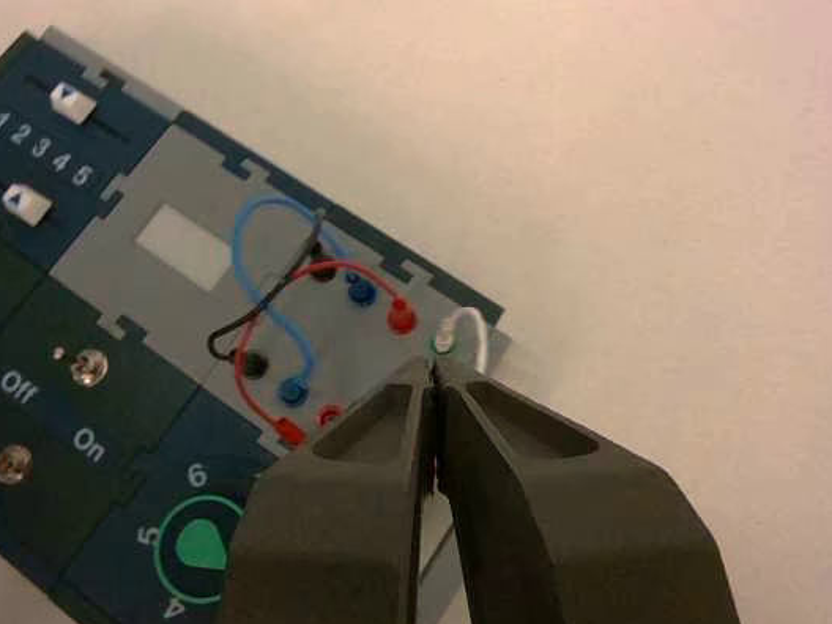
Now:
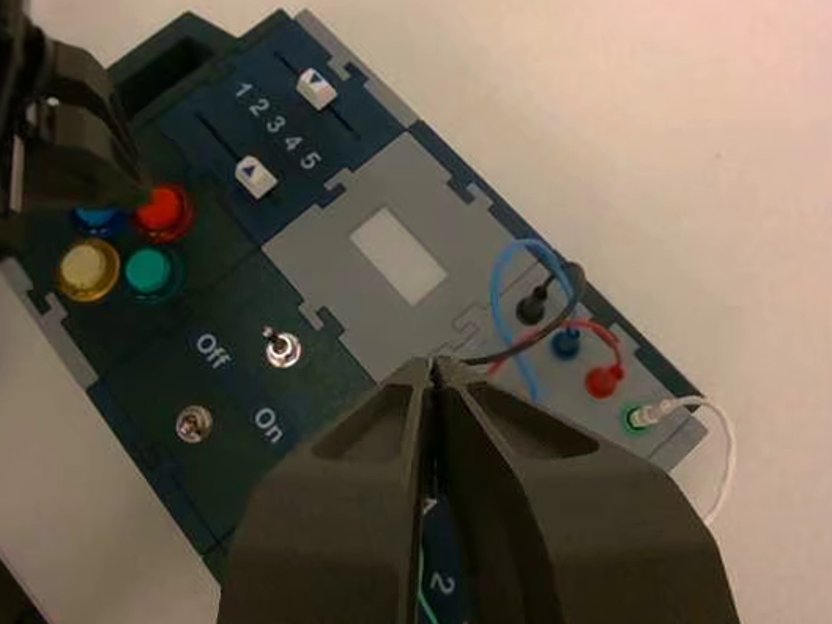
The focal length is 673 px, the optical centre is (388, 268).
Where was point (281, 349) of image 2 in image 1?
[84, 367]
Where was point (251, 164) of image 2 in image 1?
[17, 192]
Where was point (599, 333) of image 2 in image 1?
[392, 272]
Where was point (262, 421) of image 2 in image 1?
[81, 443]
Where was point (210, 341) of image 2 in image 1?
[14, 377]
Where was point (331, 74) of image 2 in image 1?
[87, 85]
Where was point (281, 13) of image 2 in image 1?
[26, 36]
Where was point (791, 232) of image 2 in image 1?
[582, 137]
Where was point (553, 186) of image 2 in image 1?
[354, 146]
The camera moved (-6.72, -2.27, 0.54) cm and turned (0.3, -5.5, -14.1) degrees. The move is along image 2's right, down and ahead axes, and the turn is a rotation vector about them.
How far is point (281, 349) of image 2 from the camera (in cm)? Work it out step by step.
Same point in image 1: (84, 367)
Lens distortion: small
Without the rotation = (84, 367) rotated by (-0.3, 5.5, 14.1) degrees = (144, 300)
Disparity in x = 144 - 281 = -137 px
Pixels from centre = 144 - 388 = -244 px
Depth = (focal length · move right - pixels from centre · move ahead) / disparity = (673 · (-6.72) - (-244) · 0.54) / (-137) = (-4522.56 - (-131.76)) / (-137) = -4390.8 / (-137) = 32.0 cm
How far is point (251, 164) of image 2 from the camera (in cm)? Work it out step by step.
Same point in image 1: (17, 192)
Lens distortion: small
Without the rotation = (17, 192) rotated by (-0.3, 5.5, 14.1) degrees = (124, 122)
Disparity in x = 124 - 251 = -127 px
Pixels from centre = 124 - 388 = -264 px
Depth = (focal length · move right - pixels from centre · move ahead) / disparity = (673 · (-6.72) - (-264) · 0.54) / (-127) = (-4522.56 - (-142.56)) / (-127) = -4380 / (-127) = 34.5 cm
